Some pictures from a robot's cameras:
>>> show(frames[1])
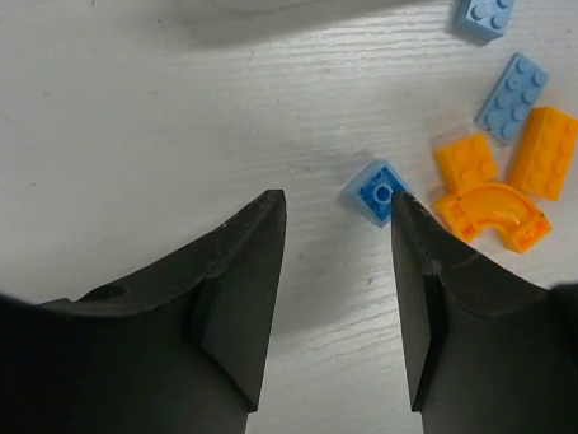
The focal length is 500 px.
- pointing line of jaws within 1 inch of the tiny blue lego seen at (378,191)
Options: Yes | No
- Yes
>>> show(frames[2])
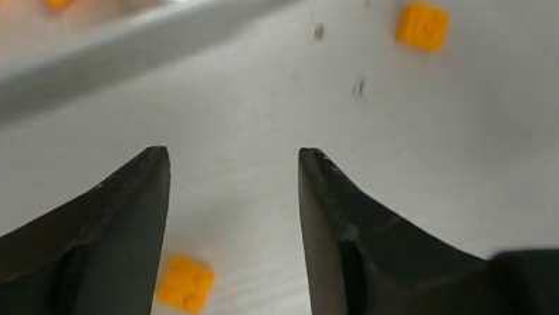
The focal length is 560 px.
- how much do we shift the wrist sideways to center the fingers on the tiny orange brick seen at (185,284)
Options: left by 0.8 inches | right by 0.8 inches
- left by 0.8 inches
